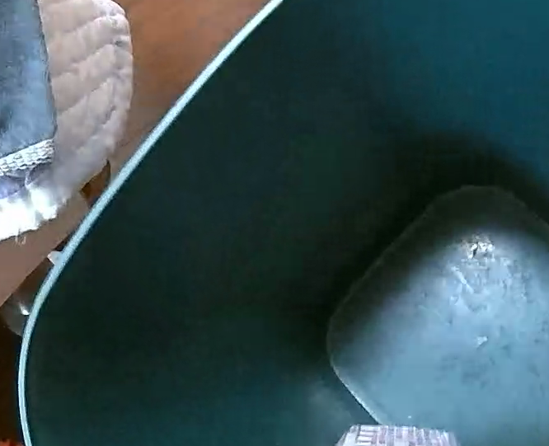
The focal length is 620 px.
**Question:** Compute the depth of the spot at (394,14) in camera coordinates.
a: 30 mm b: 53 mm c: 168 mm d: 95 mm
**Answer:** c

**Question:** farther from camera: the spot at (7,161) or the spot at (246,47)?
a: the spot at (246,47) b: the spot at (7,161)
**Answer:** b

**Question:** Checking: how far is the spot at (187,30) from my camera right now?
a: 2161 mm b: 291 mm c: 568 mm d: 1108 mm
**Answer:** c

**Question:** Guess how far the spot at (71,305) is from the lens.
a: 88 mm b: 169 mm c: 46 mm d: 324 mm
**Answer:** b

